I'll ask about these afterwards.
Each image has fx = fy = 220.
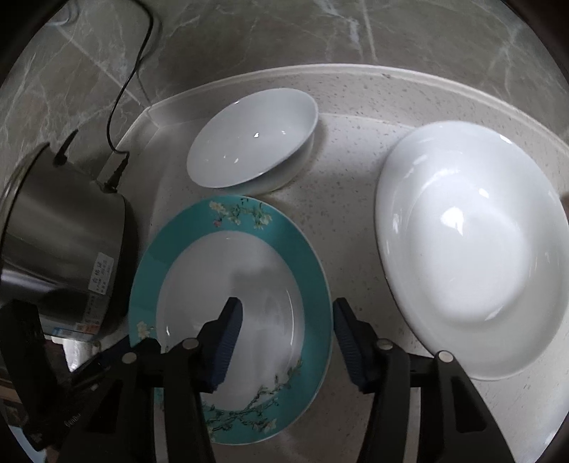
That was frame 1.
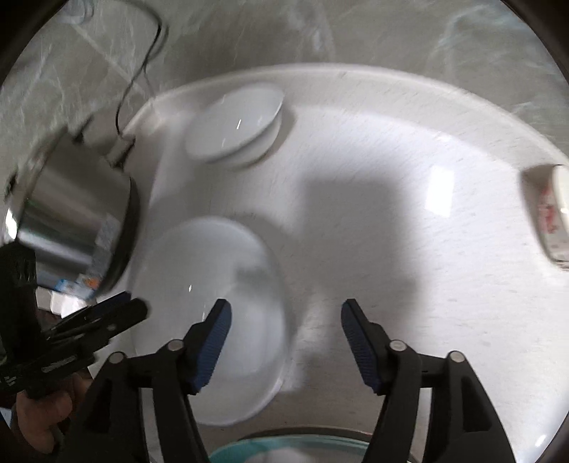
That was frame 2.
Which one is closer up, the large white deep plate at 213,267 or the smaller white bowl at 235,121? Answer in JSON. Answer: {"estimate": "large white deep plate"}
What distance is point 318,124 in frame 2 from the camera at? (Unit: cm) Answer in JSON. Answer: {"estimate_cm": 23.4}
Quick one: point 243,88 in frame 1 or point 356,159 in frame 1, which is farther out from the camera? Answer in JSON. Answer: {"estimate": "point 243,88 in frame 1"}
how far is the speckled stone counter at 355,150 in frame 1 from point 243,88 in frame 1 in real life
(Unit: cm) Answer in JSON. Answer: {"estimate_cm": 16.7}
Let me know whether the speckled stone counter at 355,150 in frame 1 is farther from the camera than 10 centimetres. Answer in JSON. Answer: {"estimate": true}
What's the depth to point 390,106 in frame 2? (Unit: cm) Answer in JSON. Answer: {"estimate_cm": 19.4}
